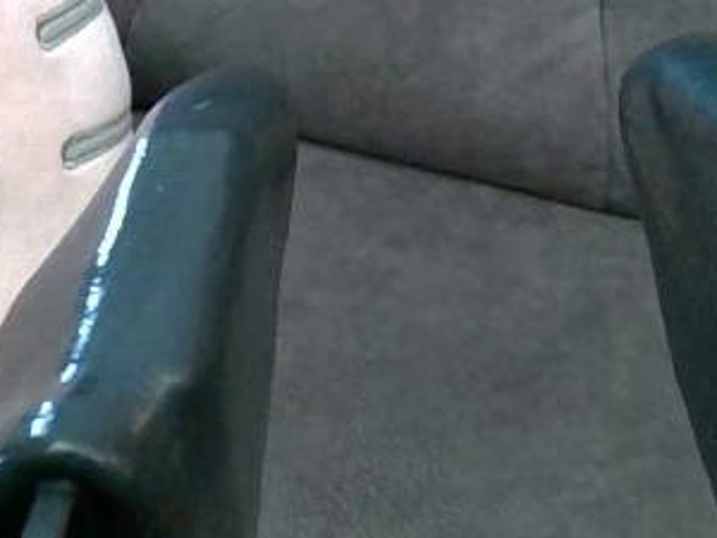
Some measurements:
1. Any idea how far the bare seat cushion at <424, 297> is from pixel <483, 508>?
approximately 106 millimetres
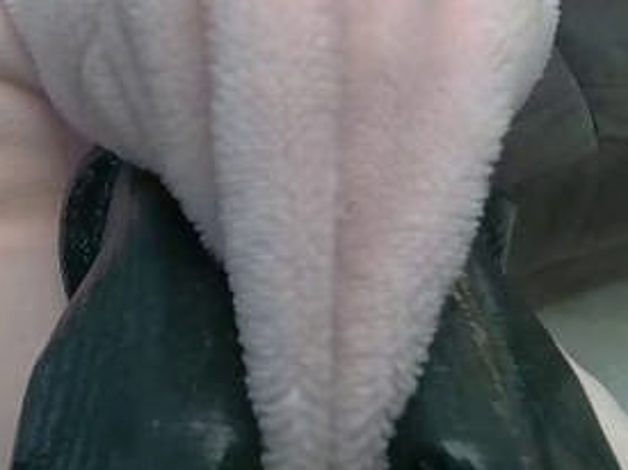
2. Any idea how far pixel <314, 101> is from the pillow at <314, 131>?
approximately 2 millimetres
